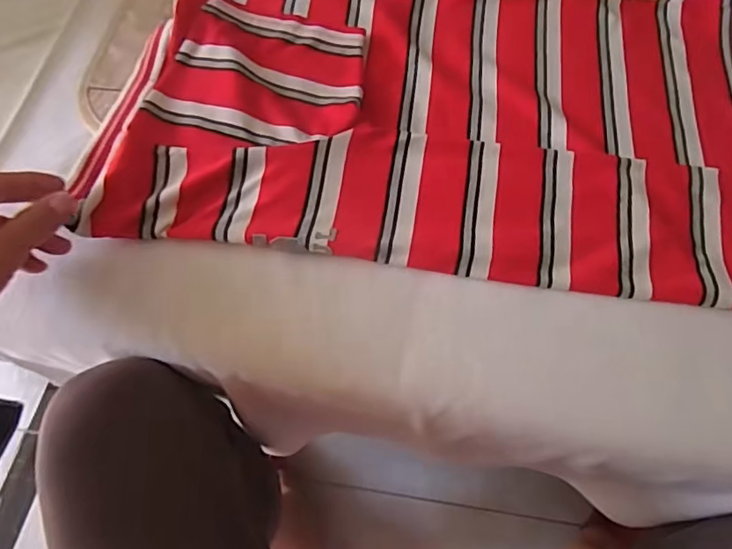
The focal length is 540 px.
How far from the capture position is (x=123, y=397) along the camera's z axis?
0.399 meters

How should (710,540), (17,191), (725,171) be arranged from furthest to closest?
(710,540) > (725,171) > (17,191)

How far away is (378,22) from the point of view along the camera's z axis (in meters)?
0.482

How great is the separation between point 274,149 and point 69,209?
0.149 m

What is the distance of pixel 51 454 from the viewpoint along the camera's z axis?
37.4 centimetres

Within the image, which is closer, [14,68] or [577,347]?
[577,347]

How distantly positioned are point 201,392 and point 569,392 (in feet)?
0.902

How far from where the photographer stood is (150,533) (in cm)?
38.9

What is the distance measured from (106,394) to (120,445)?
3.5 centimetres

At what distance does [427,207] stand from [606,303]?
0.154 m

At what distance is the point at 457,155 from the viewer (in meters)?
0.433

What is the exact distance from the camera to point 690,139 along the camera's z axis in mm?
432

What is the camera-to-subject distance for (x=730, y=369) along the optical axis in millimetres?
370

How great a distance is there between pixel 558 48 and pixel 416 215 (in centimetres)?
22.7

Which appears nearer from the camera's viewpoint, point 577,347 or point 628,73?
point 577,347

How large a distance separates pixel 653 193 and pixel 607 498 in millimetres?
357

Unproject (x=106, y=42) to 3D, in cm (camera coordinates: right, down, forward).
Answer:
(-23.3, -21.3, 49.3)

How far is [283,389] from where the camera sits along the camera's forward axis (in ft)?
1.366

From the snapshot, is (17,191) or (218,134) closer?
(17,191)

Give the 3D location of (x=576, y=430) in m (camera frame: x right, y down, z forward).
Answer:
(0.155, 0.111, 0.389)

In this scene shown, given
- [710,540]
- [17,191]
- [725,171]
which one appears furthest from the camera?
[710,540]

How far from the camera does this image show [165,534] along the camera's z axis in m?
0.394

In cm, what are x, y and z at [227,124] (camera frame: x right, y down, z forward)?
(-11.0, -12.3, 43.6)
